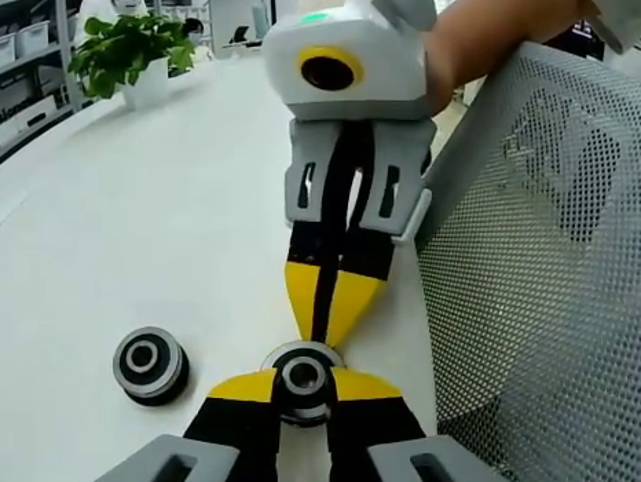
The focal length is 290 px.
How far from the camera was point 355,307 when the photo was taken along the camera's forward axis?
0.136m

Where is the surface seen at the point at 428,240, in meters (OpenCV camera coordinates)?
(0.097, -0.001, 0.250)

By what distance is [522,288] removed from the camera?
146mm

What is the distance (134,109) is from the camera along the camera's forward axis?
2.039ft

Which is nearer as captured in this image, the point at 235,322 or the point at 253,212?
the point at 235,322

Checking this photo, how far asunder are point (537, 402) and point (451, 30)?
25.7cm

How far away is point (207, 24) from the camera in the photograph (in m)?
3.153

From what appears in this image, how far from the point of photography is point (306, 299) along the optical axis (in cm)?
14.6

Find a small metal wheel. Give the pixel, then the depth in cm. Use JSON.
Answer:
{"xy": [301, 375], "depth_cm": 12.5}

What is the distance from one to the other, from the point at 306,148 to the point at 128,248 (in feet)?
0.570

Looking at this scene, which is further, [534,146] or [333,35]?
[534,146]

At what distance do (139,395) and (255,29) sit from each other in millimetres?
2107

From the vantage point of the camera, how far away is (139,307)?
166 millimetres

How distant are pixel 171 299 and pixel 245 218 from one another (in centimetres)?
9.6

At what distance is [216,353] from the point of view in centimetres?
14.8

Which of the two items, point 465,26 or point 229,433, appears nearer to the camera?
point 229,433

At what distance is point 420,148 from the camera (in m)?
0.132

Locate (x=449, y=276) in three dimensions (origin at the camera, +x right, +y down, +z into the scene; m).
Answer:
(0.100, 0.027, 0.210)
